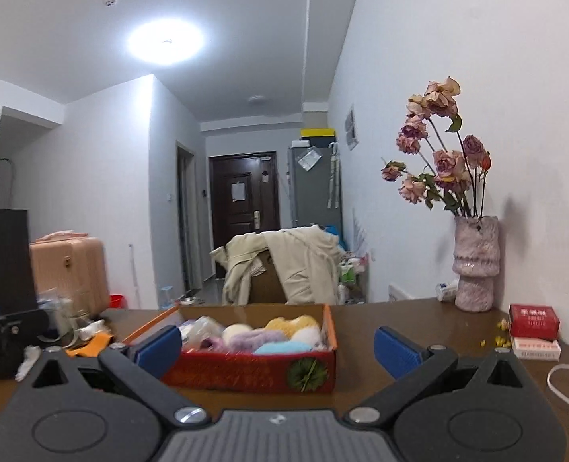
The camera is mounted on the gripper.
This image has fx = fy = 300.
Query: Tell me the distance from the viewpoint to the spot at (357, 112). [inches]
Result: 84.4 in
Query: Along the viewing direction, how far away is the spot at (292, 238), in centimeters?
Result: 133.0 cm
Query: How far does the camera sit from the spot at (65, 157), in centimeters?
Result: 276.8 cm
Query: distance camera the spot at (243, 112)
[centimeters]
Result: 438.2 cm
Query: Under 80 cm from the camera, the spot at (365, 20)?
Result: no
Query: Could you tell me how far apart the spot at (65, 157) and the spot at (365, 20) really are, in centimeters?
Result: 340.2 cm
